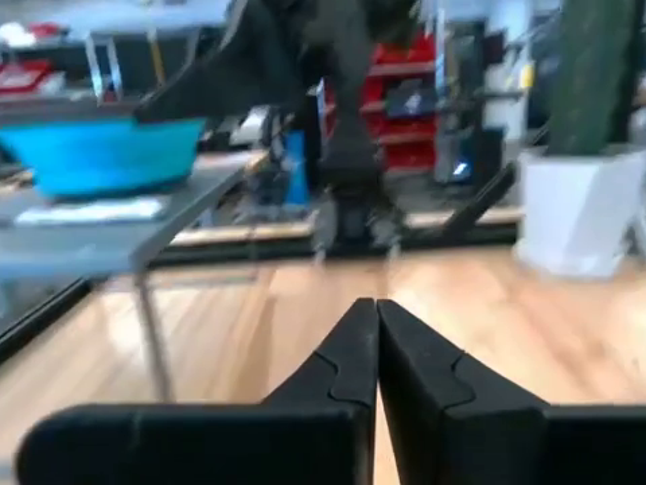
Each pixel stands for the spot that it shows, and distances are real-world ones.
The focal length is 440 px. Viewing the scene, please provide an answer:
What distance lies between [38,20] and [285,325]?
5.15m

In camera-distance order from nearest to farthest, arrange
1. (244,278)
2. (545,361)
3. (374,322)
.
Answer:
(374,322) → (545,361) → (244,278)

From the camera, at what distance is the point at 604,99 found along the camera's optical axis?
46.3 cm

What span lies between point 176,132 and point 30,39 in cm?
487.9

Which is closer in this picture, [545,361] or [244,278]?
[545,361]

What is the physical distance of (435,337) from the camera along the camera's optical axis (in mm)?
81

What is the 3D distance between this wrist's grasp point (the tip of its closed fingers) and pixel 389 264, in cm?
49.0

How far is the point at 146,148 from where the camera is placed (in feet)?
1.23

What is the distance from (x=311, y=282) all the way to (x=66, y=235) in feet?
1.04

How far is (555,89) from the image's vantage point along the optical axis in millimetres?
490

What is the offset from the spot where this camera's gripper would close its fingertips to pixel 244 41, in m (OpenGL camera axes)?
(-0.054, 0.124, -0.118)

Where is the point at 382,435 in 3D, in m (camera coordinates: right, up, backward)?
(0.042, -0.134, -0.299)

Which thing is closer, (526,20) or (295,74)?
(295,74)

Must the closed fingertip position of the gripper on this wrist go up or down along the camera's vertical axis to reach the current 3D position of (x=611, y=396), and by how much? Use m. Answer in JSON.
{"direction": "down", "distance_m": 0.095}

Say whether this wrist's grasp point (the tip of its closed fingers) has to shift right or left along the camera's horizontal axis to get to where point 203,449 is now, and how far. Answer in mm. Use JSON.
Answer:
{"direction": "left", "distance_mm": 23}

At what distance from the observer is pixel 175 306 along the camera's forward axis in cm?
52.4

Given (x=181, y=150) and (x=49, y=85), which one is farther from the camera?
(x=49, y=85)

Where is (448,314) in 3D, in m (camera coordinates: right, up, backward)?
(0.132, -0.075, -0.451)

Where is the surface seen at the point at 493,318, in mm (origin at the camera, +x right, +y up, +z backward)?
(174, -78, -438)

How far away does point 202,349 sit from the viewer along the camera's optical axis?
0.43m

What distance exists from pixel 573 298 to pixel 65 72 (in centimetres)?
492.7

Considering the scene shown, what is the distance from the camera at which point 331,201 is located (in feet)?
2.06

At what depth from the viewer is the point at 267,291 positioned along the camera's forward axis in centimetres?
54.4

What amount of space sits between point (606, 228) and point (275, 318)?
0.39m

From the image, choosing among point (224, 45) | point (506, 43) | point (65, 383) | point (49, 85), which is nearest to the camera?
point (224, 45)

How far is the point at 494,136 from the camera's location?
3.63 m

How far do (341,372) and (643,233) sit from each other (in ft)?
2.03
